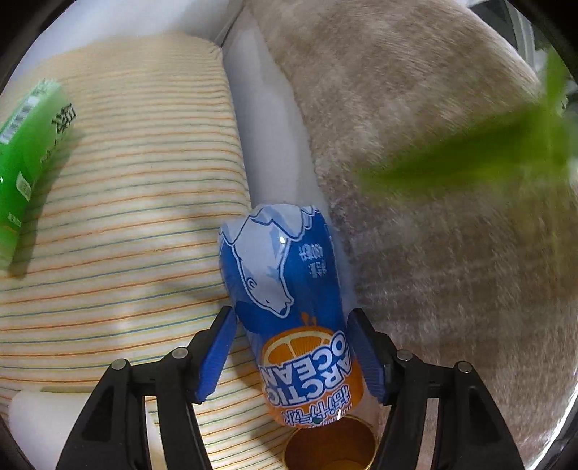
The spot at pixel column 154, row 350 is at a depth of 9.0 centimetres.
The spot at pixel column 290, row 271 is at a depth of 8.6 centimetres.
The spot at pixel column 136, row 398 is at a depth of 4.8 centimetres.
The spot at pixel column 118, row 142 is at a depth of 9.5 centimetres.
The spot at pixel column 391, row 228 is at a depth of 9.7 centimetres.
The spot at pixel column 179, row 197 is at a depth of 11.3 centimetres.
